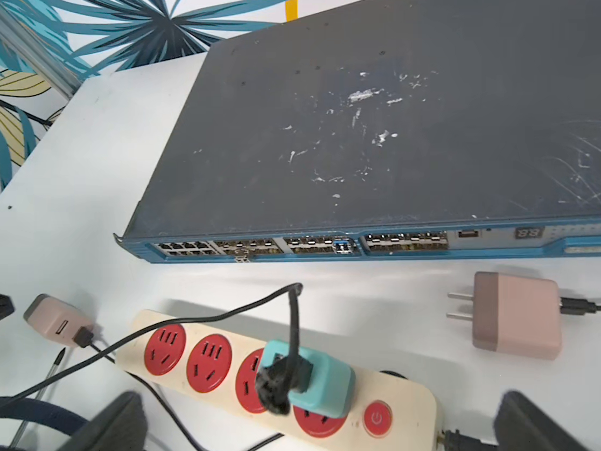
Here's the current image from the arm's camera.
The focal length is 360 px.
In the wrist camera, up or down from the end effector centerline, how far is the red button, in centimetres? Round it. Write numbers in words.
down: eleven centimetres
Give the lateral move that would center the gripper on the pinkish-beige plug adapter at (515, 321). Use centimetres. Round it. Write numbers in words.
right: eleven centimetres
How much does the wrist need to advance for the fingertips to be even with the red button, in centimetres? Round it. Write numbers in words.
seven centimetres
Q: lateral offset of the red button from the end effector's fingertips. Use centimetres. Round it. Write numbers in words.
right: three centimetres
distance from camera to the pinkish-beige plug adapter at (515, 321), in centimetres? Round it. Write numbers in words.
twenty-one centimetres
